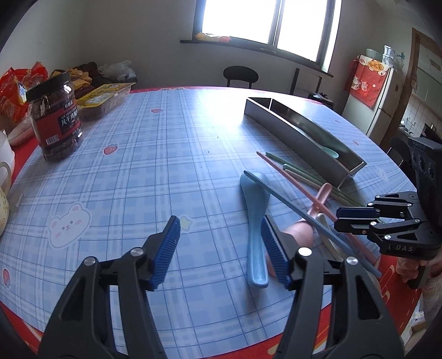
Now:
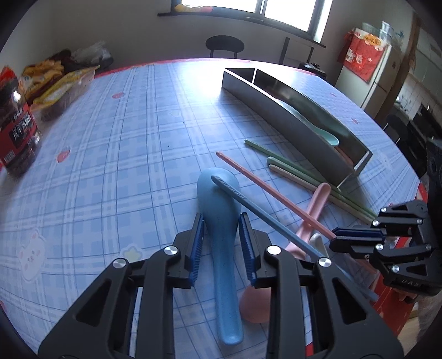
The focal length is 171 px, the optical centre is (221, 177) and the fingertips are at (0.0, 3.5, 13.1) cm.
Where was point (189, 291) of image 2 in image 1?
[229, 249]
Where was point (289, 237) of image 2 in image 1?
[304, 215]
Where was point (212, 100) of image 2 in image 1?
[237, 123]
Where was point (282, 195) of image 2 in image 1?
[295, 187]
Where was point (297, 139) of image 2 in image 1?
[306, 153]
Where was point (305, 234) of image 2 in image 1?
[313, 212]
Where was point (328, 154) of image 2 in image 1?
[329, 163]
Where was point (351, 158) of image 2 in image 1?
[348, 168]
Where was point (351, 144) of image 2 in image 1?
[349, 158]
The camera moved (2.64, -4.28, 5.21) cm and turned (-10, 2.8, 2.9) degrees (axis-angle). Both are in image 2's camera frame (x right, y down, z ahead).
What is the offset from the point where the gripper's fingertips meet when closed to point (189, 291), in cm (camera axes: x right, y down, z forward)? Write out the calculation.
Same point in image 1: (229, 249)
Lens distortion: too large to triangulate
Estimated depth ≈ 10.0 cm
Right of the camera ≈ -2.3 cm
Down from the camera ≈ 8.1 cm
From the fingertips = (right, down, depth) - fingertips = (-2.3, 8.1, 10.0) - (0.0, 3.5, 13.1) = (-2.3, 4.6, -3.1) cm
Between the fingers? no
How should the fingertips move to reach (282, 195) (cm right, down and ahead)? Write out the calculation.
Same point in image 1: (295, 187)
Lens distortion: small
Corrected for the turn = (295, 187) rotated by (10, -2.8, -2.9) degrees = (285, 154)
Parallax in y = 154 - 195 = -41 px
Pixels from centre = 154 - 177 = -23 px
Depth = (focal length · move down - pixels from centre · move ahead) / parallax = (171 · (-4.28) - (-23) · 5.21) / (-41) = (-731.88 - (-119.83)) / (-41) = -612.05 / (-41) = 14.9 cm
Right of the camera ≈ 5.6 cm
Down from the camera ≈ 1.7 cm
From the fingertips = (right, down, depth) - fingertips = (5.6, 1.7, 14.9) - (0.0, 3.5, 13.1) = (5.6, -1.8, 1.8) cm
Between the fingers? no
